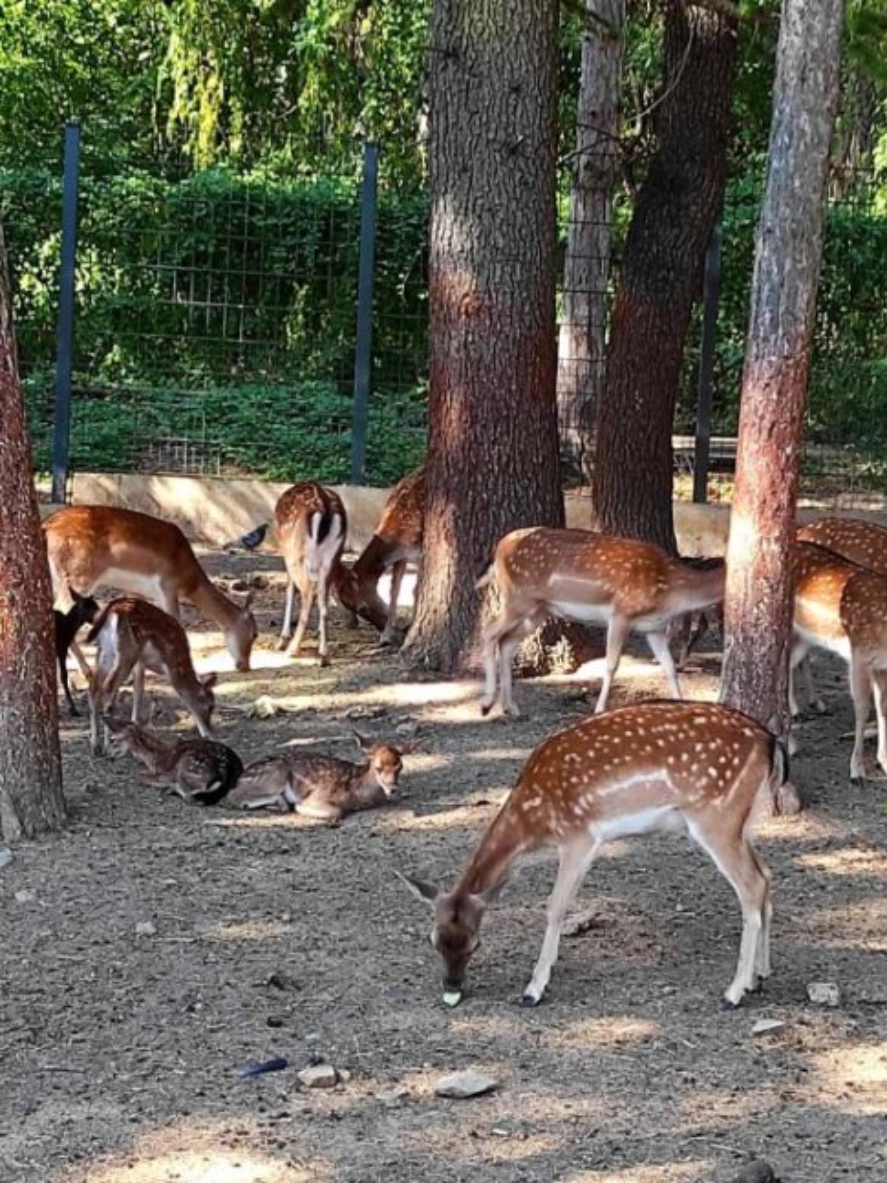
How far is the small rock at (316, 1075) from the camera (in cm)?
570.9
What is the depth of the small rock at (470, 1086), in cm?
568.4
